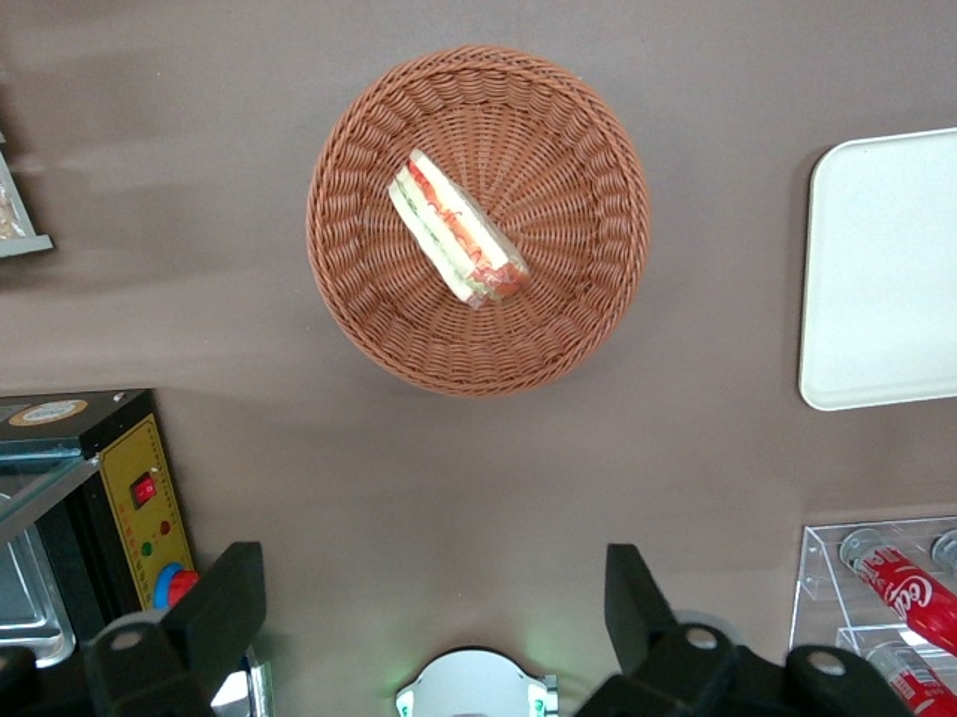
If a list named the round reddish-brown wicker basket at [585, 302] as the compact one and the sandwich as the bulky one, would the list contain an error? yes
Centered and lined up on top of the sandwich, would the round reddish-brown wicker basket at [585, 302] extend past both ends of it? yes
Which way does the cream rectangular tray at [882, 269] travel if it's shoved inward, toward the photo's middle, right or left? left
